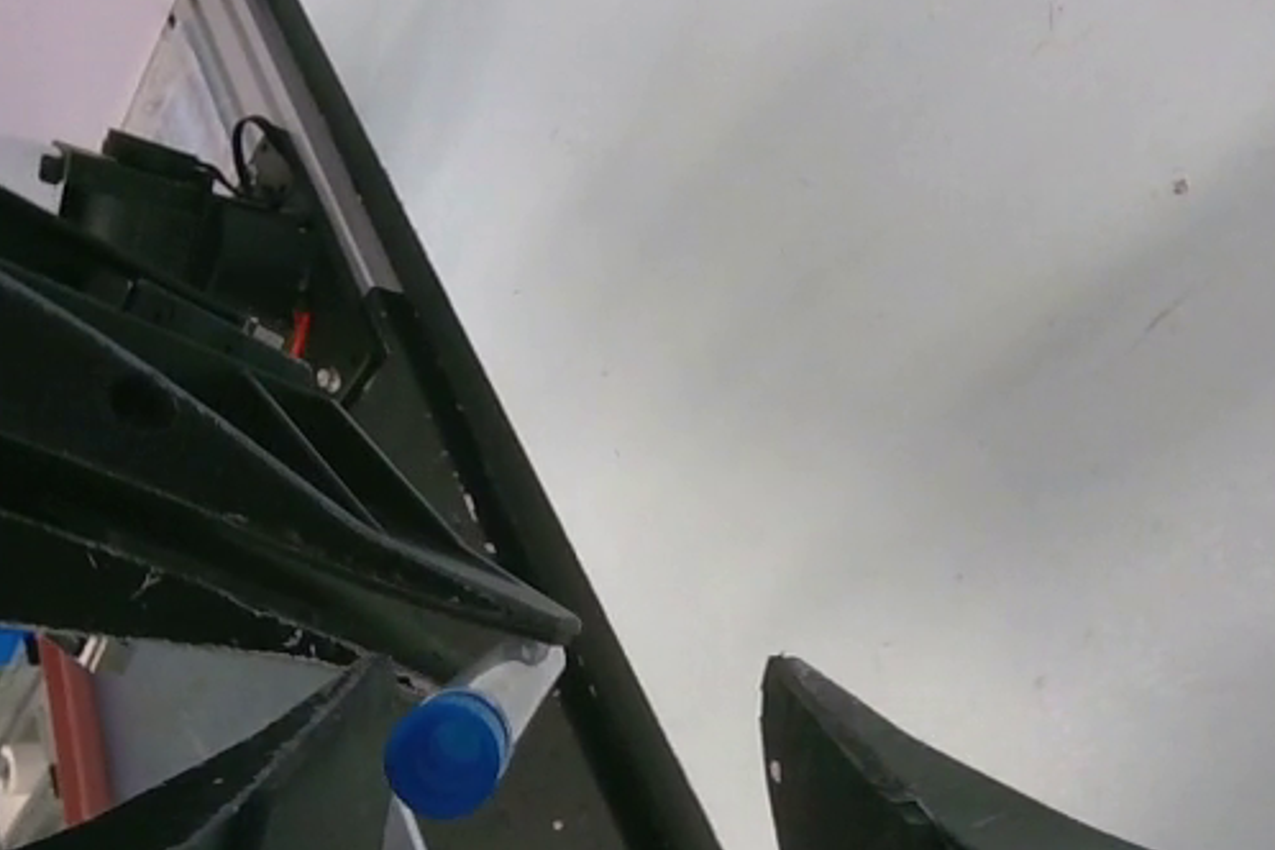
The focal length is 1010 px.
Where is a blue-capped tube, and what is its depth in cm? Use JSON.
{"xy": [449, 751], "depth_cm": 11.9}
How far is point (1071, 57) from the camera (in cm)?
29.5
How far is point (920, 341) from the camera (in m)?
0.326
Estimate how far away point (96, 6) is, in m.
0.714
